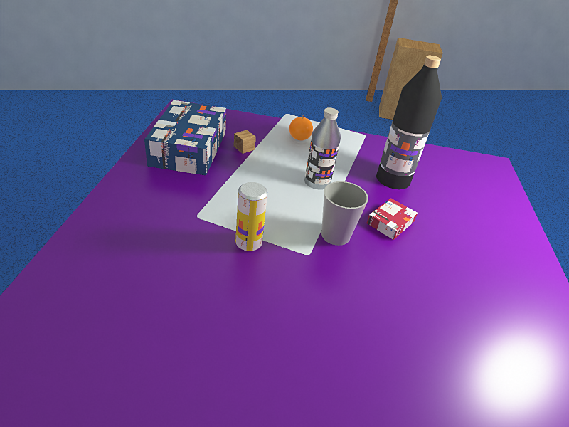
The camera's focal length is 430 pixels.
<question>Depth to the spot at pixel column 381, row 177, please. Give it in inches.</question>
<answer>41.8 inches</answer>
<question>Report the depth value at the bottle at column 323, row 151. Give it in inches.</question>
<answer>37.5 inches</answer>
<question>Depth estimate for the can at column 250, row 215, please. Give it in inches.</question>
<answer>30.4 inches</answer>
